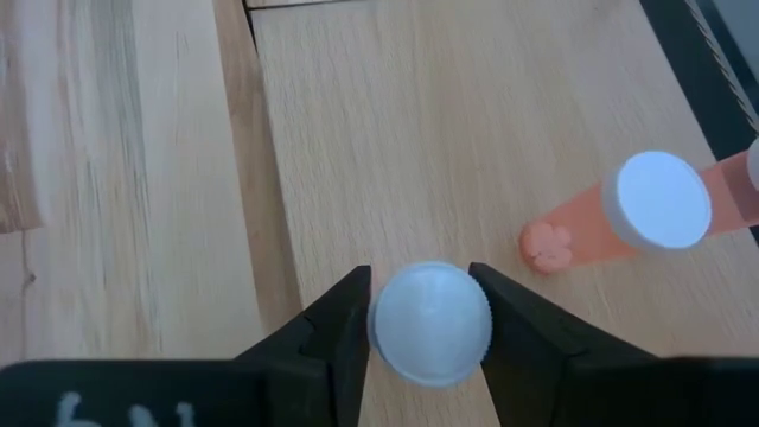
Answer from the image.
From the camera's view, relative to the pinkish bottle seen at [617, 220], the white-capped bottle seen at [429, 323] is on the left.
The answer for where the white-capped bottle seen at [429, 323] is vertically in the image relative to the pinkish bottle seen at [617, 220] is down.
